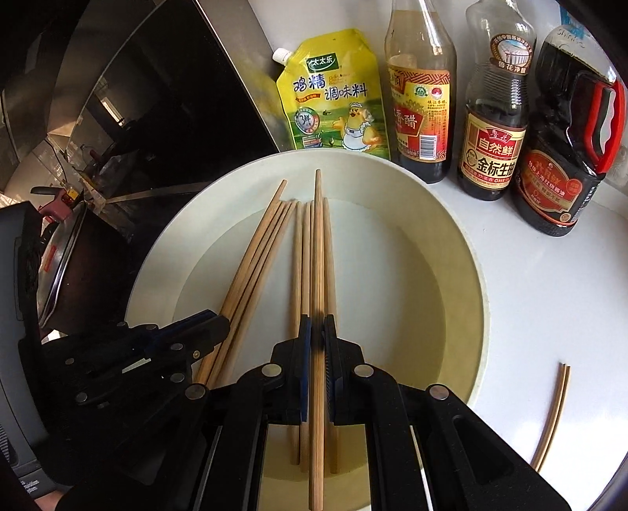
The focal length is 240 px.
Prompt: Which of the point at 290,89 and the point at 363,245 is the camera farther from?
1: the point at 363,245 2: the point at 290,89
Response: 2

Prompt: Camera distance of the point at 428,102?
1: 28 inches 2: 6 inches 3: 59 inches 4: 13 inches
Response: 2

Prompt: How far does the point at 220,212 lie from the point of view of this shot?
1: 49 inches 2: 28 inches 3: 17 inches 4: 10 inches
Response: 4

